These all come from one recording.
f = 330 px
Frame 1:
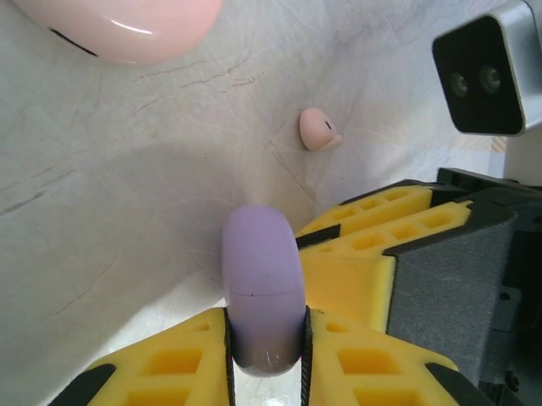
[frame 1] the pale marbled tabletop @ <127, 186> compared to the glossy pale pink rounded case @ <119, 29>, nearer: the glossy pale pink rounded case
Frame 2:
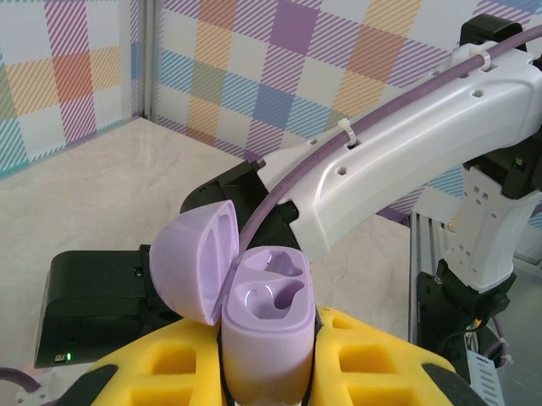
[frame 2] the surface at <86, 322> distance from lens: 19cm
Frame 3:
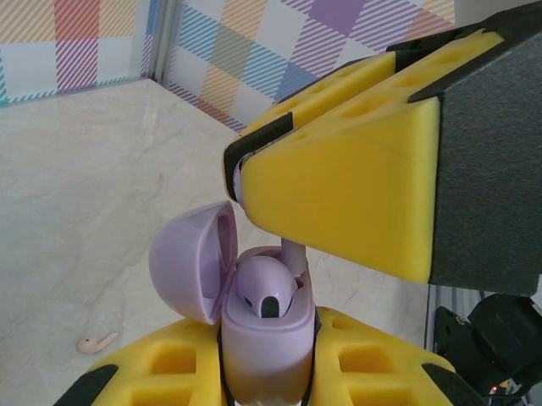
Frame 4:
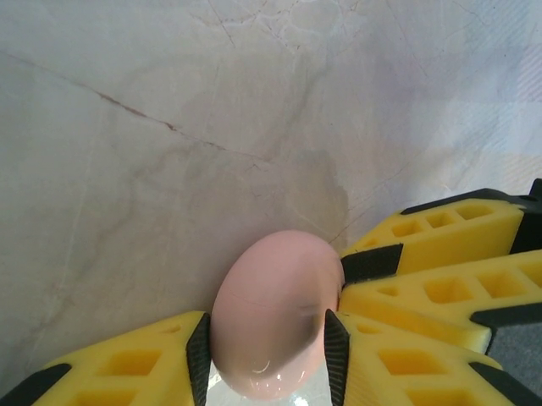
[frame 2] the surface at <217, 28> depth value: 74cm
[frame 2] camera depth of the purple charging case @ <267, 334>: 6cm
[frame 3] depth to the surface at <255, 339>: 6cm
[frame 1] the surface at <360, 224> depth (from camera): 13cm
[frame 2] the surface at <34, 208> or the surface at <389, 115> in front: the surface at <389, 115>
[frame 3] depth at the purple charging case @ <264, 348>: 6cm
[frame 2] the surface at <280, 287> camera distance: 8cm
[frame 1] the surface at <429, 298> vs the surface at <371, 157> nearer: the surface at <429, 298>
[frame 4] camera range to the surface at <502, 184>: 31cm
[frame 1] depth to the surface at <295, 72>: 13cm
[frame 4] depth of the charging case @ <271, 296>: 8cm
